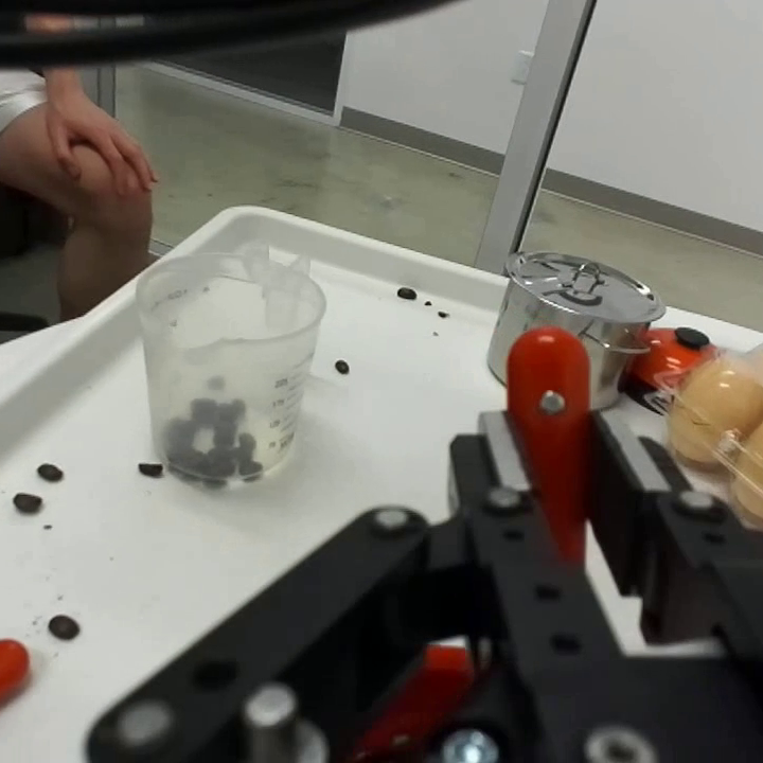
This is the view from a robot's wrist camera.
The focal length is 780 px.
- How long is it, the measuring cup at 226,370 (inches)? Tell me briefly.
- Probably 4.4 in.
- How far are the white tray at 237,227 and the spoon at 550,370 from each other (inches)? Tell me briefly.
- roughly 16.9 in
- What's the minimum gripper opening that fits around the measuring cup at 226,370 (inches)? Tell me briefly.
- Close to 2.8 in.
